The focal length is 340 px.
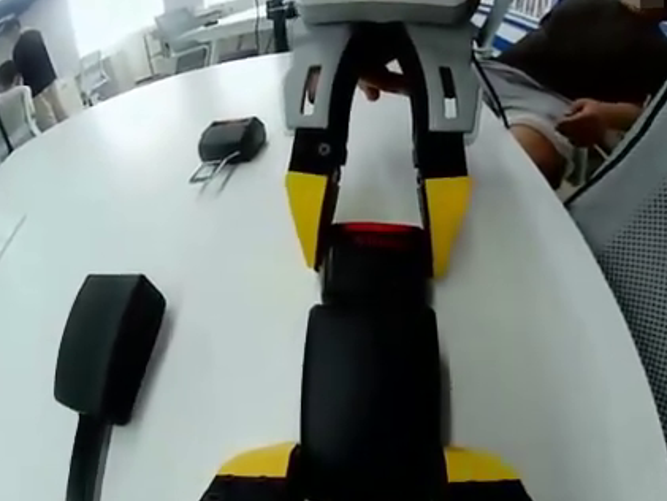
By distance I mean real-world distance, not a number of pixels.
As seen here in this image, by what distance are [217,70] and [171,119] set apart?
9.16 inches

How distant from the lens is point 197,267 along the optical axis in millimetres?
190

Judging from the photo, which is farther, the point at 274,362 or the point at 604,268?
the point at 604,268

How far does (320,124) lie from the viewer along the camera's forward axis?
0.155 metres

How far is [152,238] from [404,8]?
0.208 meters

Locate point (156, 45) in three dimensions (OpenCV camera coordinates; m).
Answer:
(-2.420, -2.808, 3.426)

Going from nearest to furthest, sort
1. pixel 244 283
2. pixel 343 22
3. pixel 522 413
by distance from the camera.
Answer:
1. pixel 522 413
2. pixel 343 22
3. pixel 244 283

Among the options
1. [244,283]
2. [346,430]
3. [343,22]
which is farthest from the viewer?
[244,283]

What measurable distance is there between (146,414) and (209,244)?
0.110 meters

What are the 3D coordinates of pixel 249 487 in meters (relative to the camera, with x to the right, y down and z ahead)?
(-0.024, 0.061, 0.070)

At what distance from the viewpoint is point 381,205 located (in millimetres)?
215

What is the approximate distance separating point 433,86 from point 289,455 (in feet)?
0.536

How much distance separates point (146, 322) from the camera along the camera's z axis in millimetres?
147

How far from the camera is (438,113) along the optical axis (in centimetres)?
14.4

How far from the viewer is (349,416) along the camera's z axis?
0.096m

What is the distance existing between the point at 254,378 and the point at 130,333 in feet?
0.211

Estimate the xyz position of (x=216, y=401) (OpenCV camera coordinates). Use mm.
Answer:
(-54, 66, 133)

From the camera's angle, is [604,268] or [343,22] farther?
[604,268]

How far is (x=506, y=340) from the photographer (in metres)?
0.142

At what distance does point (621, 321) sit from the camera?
0.457ft

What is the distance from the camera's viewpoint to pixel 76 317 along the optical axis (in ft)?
0.440

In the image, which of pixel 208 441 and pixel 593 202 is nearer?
pixel 208 441

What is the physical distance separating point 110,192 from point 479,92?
0.315m
